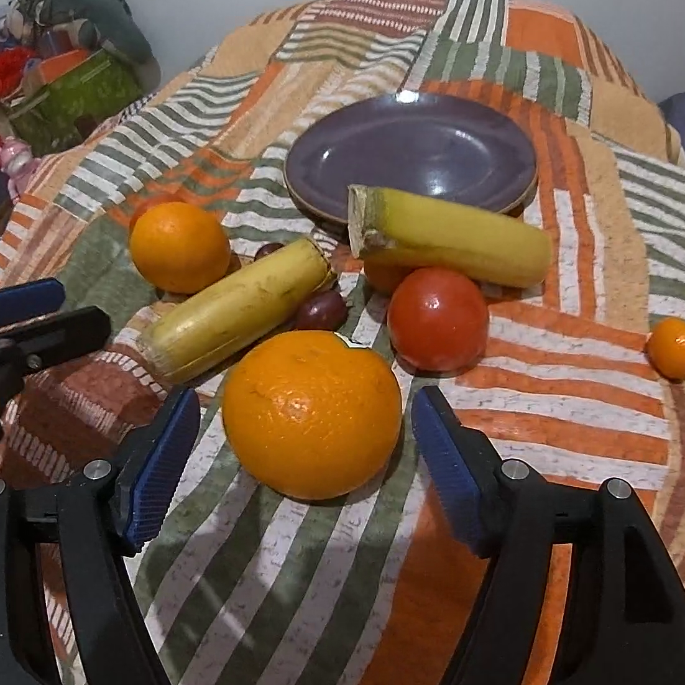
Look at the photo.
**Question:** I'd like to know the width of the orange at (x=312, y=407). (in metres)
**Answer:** ~0.063 m

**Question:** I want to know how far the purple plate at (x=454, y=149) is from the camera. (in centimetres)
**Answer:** ~26.5 cm

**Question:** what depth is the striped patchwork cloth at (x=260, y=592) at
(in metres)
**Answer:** ~0.106 m

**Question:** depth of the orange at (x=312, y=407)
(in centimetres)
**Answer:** ~11.6 cm

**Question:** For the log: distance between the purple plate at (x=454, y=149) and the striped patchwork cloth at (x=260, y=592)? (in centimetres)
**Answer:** ~30.0 cm

